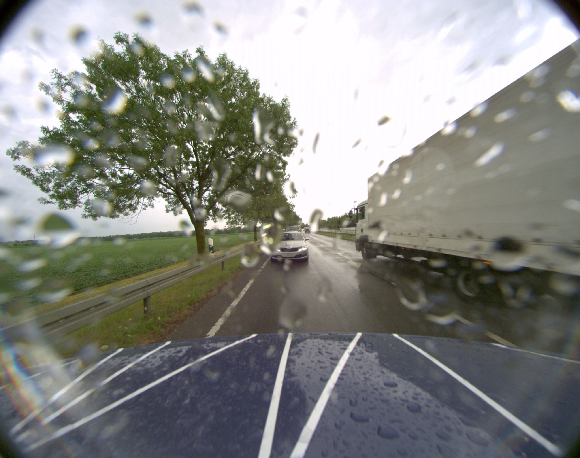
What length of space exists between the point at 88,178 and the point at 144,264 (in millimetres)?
12892

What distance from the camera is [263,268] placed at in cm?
884

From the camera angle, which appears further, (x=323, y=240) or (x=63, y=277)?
(x=323, y=240)

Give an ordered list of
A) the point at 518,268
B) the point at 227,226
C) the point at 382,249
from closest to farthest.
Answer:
the point at 518,268, the point at 382,249, the point at 227,226

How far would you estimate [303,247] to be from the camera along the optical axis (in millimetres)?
9459

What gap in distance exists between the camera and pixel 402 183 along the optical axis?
5430 millimetres

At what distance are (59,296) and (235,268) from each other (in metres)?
10.2

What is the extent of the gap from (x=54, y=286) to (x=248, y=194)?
1331 cm

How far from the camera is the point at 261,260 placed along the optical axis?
1103cm

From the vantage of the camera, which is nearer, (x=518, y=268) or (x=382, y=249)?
(x=518, y=268)

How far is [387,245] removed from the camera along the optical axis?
6.32 metres

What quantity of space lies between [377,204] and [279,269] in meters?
4.62

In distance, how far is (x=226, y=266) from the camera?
941 centimetres

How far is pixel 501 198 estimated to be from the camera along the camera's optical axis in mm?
2937

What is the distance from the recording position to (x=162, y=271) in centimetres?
1493

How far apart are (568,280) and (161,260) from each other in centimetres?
2368

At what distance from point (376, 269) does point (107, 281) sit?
628 inches

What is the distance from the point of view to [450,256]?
3941 mm

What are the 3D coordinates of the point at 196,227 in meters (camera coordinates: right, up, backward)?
(-6.01, 0.27, -12.97)

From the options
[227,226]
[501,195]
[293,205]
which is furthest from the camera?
[293,205]

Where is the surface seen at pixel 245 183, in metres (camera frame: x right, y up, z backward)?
(-3.58, 3.70, -15.83)

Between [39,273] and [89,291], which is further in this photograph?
[39,273]

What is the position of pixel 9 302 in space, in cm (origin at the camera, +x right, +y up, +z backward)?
(-1298, -328, -941)
